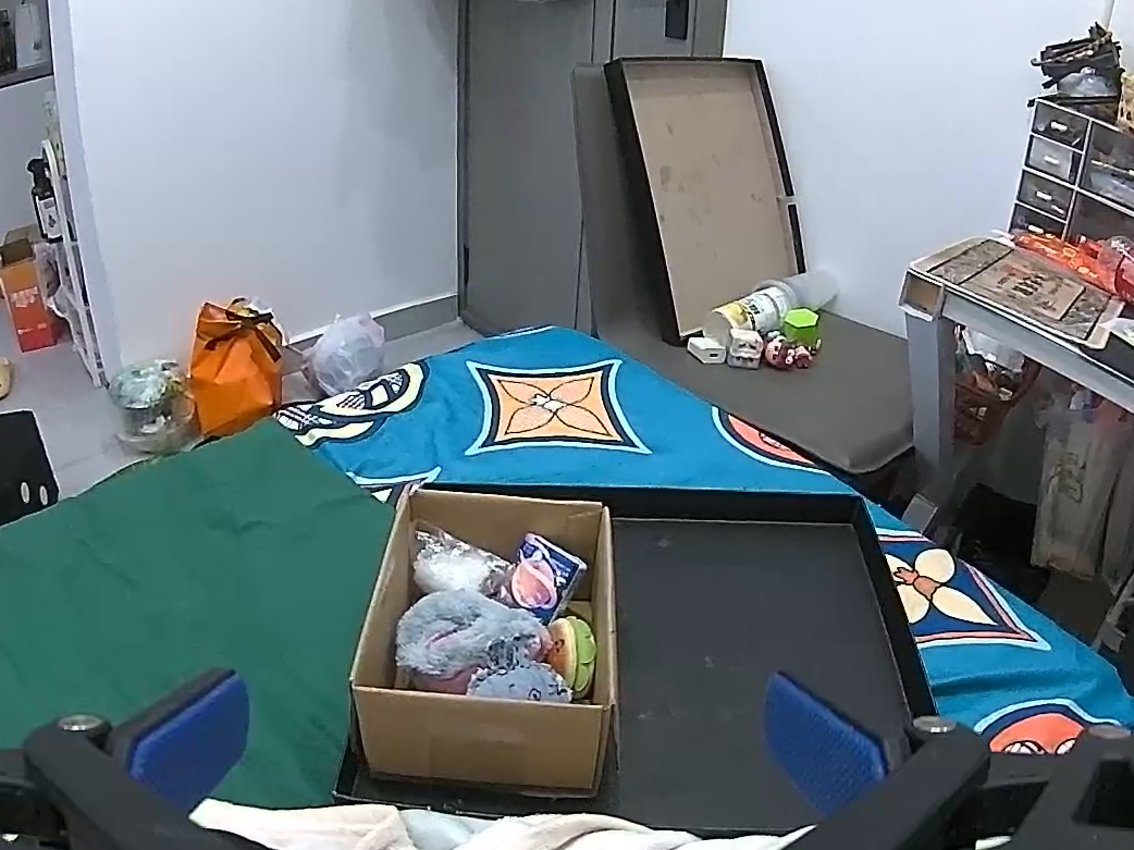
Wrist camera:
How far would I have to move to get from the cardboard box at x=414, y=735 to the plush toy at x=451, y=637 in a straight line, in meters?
0.079 m

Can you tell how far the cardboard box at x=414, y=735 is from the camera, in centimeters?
45.4 cm

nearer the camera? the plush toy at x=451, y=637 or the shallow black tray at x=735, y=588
the plush toy

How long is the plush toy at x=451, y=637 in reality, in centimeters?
10.0 cm

